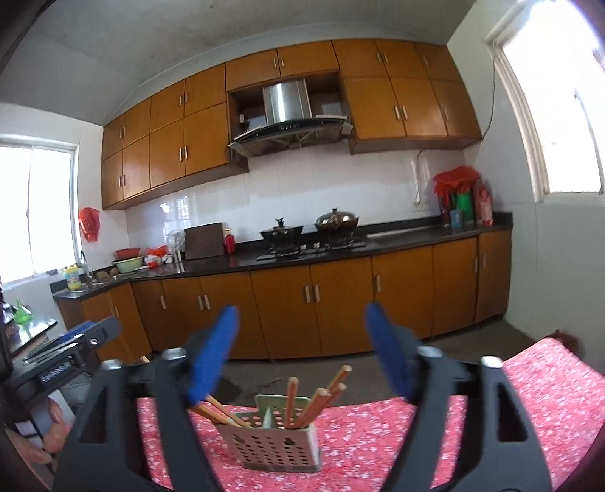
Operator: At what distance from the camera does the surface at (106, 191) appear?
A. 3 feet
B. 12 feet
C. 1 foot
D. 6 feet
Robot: D
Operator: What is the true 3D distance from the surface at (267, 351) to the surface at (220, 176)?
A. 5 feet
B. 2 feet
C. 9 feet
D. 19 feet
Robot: A
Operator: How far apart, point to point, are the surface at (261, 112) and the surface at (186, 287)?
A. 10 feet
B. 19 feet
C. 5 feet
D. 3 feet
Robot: C
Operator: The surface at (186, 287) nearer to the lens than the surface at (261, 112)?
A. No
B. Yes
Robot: B
